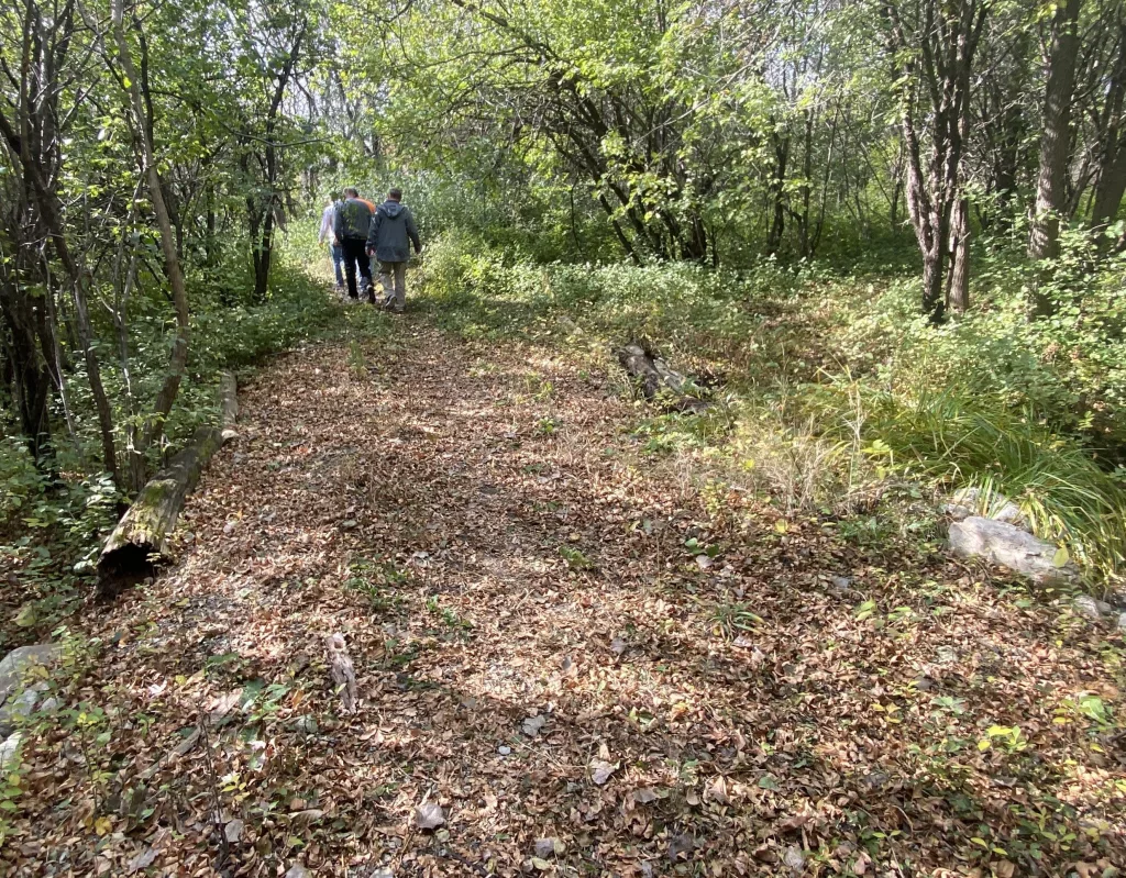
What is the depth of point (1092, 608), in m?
3.46
